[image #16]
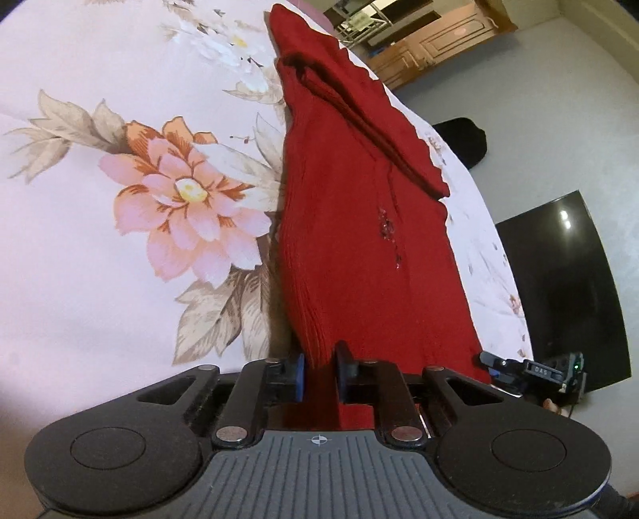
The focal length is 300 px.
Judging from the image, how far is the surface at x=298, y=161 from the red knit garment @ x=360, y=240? 78 mm
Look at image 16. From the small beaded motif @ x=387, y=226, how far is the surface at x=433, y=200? 221 mm
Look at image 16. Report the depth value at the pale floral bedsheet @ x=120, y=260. 99 mm
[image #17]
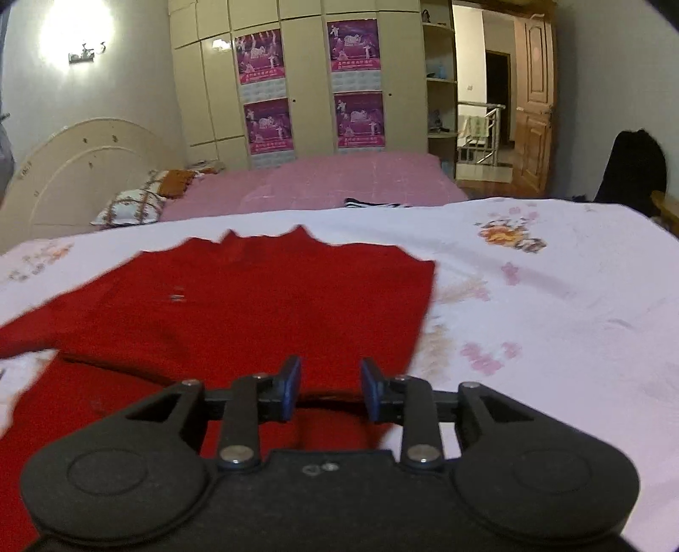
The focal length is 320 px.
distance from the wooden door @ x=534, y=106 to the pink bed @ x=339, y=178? 2214 mm
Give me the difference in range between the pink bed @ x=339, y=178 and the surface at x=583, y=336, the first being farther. 1186 mm
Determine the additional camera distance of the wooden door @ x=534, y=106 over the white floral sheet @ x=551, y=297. 1806 mm
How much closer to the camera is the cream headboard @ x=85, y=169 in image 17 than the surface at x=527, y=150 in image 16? 520 mm
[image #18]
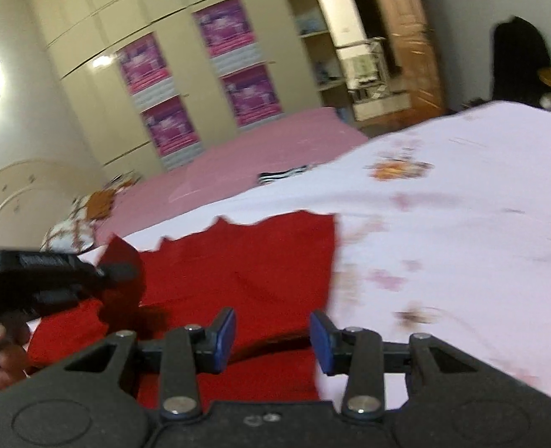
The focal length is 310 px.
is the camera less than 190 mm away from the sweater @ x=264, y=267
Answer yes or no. no
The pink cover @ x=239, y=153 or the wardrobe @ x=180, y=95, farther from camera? the wardrobe
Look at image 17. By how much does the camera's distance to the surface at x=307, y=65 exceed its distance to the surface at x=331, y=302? 1698 mm
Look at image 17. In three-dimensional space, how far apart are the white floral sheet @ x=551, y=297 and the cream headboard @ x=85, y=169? 2035 mm
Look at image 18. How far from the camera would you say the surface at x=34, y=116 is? 1743 mm
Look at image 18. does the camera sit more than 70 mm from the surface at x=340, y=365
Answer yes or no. yes
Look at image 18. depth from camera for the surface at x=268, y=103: 2466 mm
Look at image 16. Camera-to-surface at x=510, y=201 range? 1886 mm
